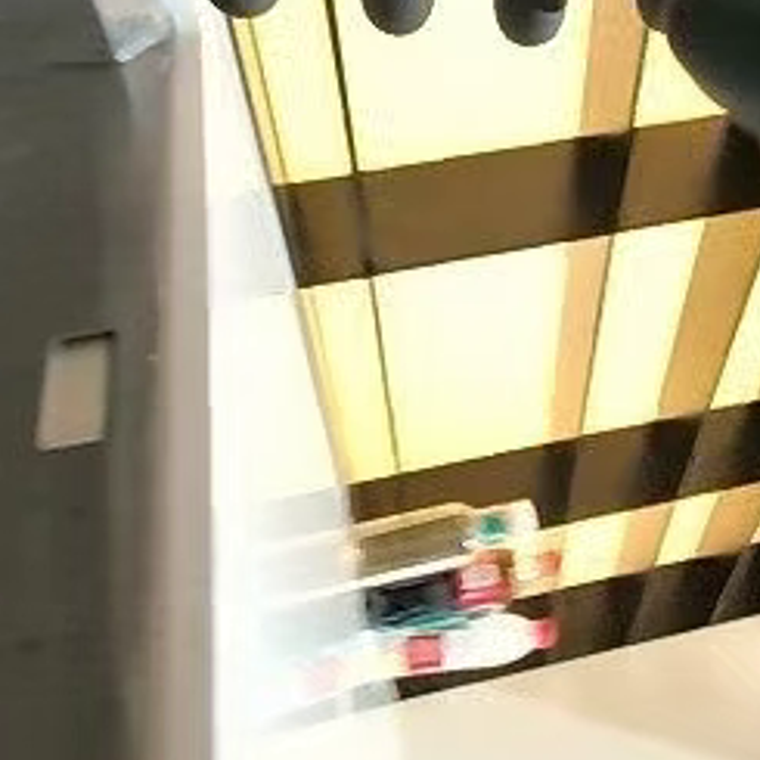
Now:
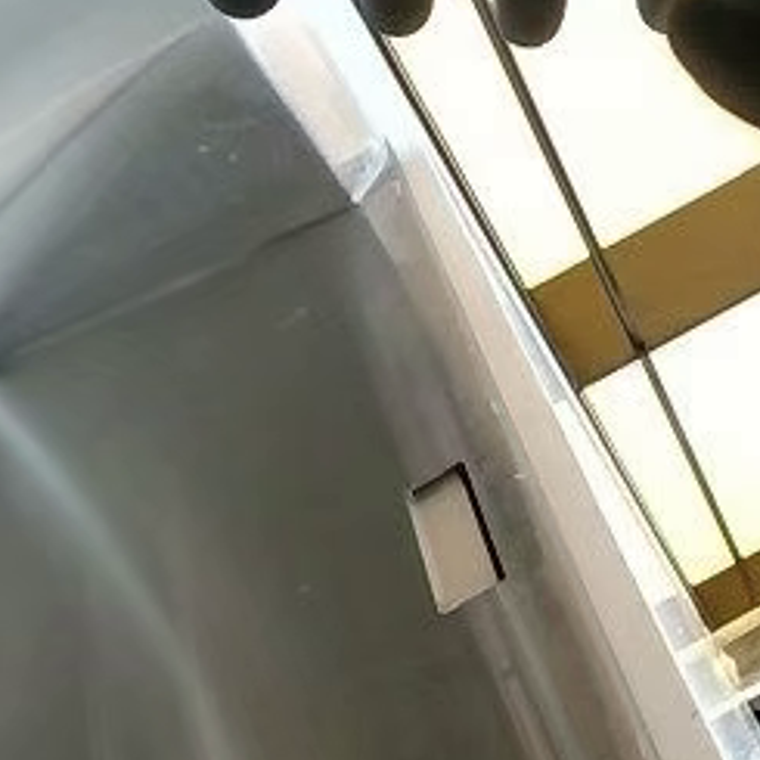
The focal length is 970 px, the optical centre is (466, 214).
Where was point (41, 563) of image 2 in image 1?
out of view
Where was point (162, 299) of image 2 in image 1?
out of view
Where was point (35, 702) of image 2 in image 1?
out of view
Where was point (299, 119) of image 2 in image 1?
out of view
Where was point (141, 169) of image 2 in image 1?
out of view
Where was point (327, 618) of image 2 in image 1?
out of view
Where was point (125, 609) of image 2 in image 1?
out of view
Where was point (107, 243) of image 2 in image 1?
out of view
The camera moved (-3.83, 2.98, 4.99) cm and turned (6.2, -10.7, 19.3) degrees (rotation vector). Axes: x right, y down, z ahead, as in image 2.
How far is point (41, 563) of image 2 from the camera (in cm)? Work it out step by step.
Match in image 1: out of view, so can't triangulate
Estimated depth ~ 40.9 cm
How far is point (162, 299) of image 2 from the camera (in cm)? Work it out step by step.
Match in image 1: out of view, so can't triangulate
Estimated depth ~ 50.4 cm
